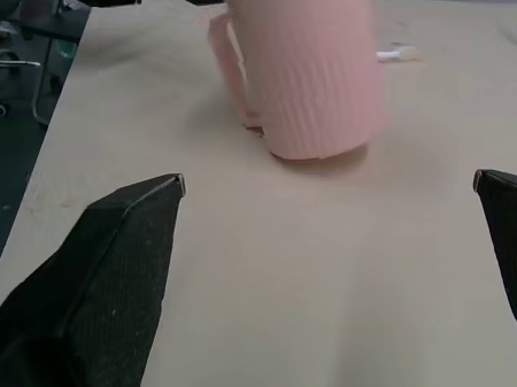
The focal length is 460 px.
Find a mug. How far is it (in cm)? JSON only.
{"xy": [310, 85], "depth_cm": 23.9}
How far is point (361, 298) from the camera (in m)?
0.187
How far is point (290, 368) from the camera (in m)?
0.156
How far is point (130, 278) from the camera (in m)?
0.072
